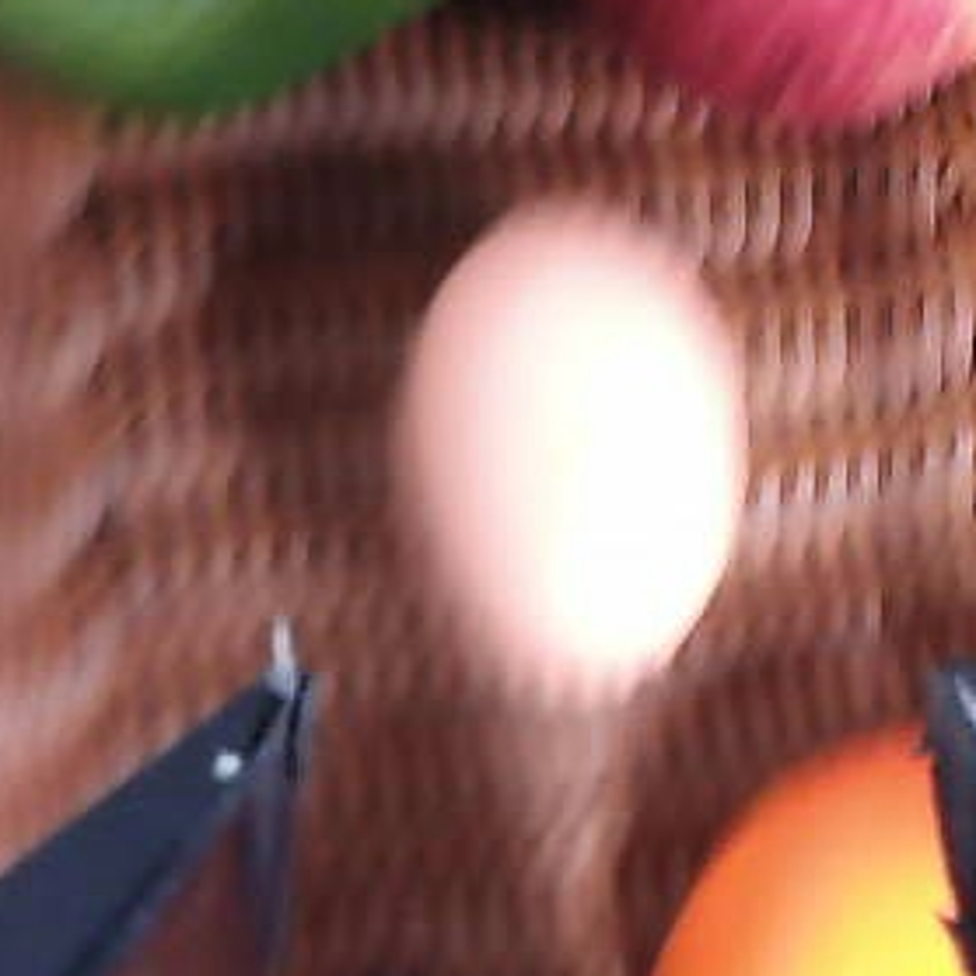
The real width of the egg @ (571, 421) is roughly 1.8 inches.
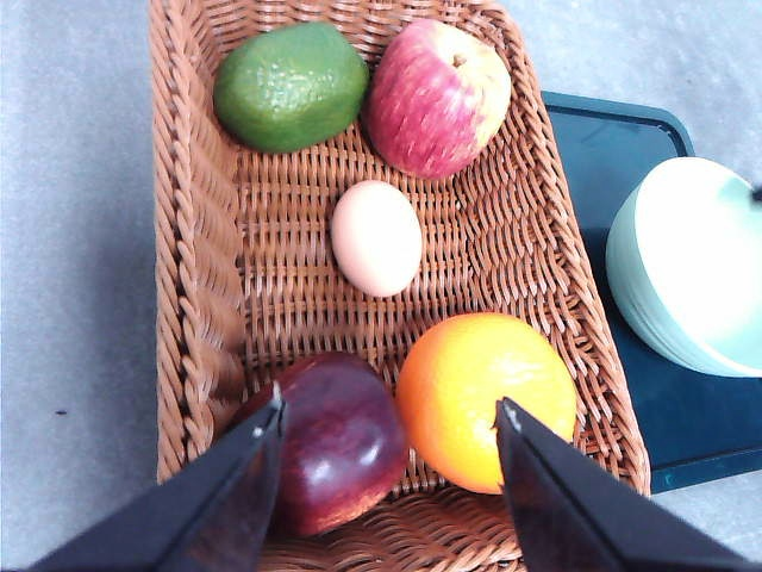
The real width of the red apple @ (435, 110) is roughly 2.7 inches.
